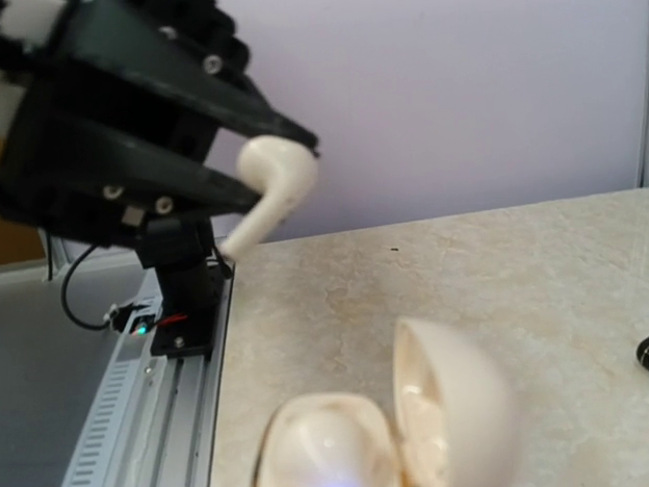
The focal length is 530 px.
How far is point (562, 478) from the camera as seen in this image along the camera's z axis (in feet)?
1.15

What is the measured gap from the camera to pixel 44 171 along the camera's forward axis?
150 mm

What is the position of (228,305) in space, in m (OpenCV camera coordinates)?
(-0.119, 0.077, 0.648)

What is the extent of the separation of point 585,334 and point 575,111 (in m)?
0.47

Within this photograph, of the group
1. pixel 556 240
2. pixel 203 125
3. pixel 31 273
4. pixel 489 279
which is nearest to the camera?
pixel 203 125

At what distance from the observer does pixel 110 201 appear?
0.608 feet

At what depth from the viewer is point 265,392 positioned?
0.49 m

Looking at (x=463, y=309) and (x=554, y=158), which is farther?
(x=554, y=158)

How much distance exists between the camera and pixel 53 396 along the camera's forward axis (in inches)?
20.07

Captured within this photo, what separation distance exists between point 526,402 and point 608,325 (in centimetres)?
15.2

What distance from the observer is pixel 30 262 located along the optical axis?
2.717ft

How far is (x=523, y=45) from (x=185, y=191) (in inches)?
30.65

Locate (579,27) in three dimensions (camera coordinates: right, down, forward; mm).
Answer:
(407, -343, 763)

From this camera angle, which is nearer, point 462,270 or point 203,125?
point 203,125

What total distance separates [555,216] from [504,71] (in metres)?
0.24

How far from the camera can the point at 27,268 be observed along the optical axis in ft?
2.70

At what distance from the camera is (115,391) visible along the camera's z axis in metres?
0.51

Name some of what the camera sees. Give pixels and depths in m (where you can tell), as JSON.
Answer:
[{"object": "held earbud", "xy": [274, 177], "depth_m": 0.123}, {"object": "case", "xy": [326, 453]}]
